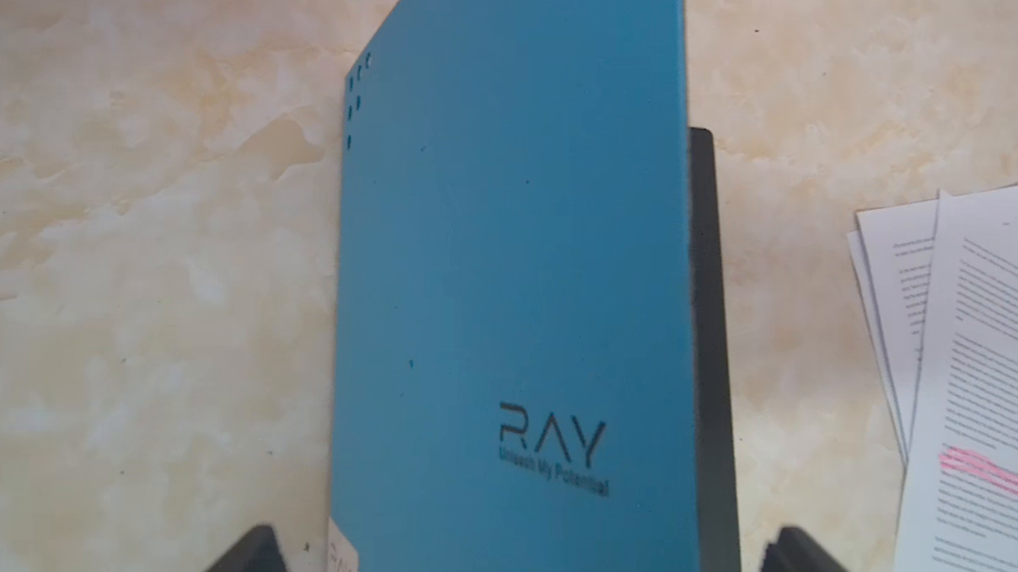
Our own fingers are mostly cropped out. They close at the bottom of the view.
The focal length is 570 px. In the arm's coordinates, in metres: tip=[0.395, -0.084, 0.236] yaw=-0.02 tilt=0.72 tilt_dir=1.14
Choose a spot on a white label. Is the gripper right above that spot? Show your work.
White label: at (342, 554)
Spot straight below the gripper: (377, 418)
Offset right in the image ≈ -0.017 m
Offset up in the image ≈ -0.054 m
Image right, in the arm's axes = (cos(yaw), sin(yaw)) = (cos(-0.02), sin(-0.02)) = (1.000, -0.020)
Image up, in the arm's axes = (-sin(yaw), cos(yaw)) = (0.020, 1.000)
Move = offset right * image right + offset up * image up = -0.017 * (1.000, -0.020) + (-0.054) * (0.020, 1.000) = (-0.018, -0.054) m
Target = tip + move = (0.395, -0.084) + (-0.018, -0.054) = (0.377, -0.138) m
Length of the move = sqrt((-0.018)^2 + (-0.054)^2) = 0.057 m
Lined up (within 0.02 m)? 0.057 >= 0.02, so no
